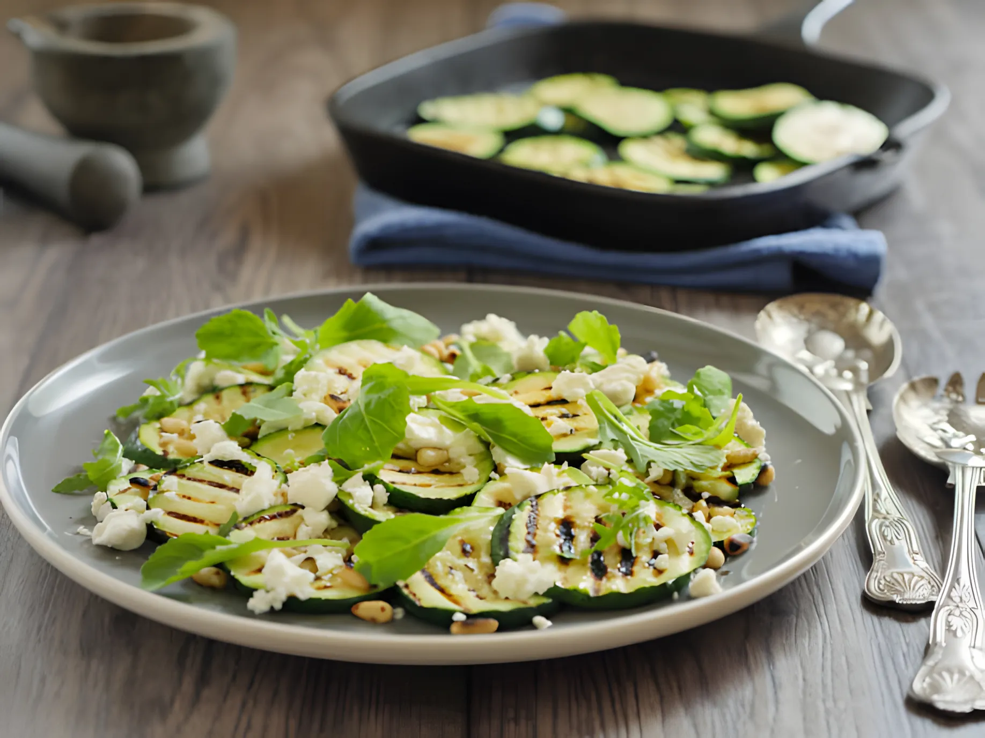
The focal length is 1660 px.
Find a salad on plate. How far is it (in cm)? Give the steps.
Pixel: (427, 470)
Endpoints: (63, 480), (772, 475)
Size in the image = √((772 - 63)² + (480 - 475)²) = 709 px
Actual size ≈ 21.2 cm
Depth = focal length × actual size / size in the image = 1660 × 21.2 / 709 = 49.6 cm
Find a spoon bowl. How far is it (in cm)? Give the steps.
Pixel: (832, 337)
Endpoints: (758, 315), (901, 358)
Size in the image = √((901 - 758)² + (358 - 315)²) = 149 px
Actual size ≈ 5.6 cm
Depth = focal length × actual size / size in the image = 1660 × 5.6 / 149 = 62.4 cm
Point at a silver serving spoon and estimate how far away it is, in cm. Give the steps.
Pixel: (850, 373)
Endpoints: (817, 296), (915, 606)
Size in the image = √((915 - 817)² + (606 - 296)²) = 325 px
Actual size ≈ 12.0 cm
Depth = focal length × actual size / size in the image = 1660 × 12.0 / 325 = 61.3 cm
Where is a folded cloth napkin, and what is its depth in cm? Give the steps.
Pixel: (550, 255)
Endpoints: (353, 235), (881, 267)
Size in the image = √((881 - 353)² + (267 - 235)²) = 529 px
Actual size ≈ 22.4 cm
Depth = focal length × actual size / size in the image = 1660 × 22.4 / 529 = 70.3 cm
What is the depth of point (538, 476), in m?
0.487
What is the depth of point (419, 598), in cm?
45.4
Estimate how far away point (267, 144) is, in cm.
87.7
